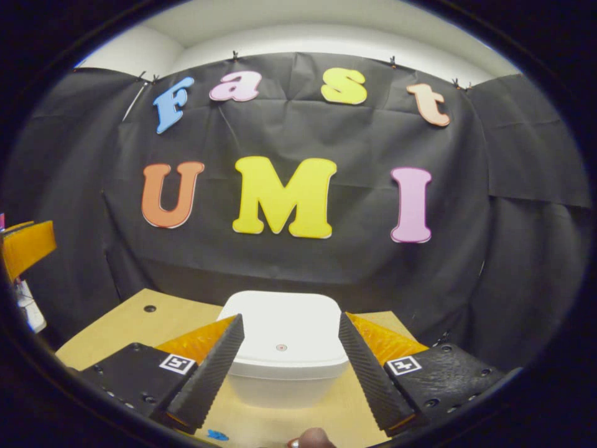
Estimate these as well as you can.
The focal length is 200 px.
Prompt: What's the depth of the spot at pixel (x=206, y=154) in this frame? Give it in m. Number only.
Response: 0.662

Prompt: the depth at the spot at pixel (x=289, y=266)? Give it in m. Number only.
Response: 0.670

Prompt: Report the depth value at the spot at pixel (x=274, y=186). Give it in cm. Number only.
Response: 65.5

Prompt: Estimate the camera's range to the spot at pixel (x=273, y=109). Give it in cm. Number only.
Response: 65.2

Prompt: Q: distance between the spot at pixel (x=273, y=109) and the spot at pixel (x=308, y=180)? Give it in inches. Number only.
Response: 14.3

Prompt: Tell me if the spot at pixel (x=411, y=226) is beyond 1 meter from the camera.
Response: No

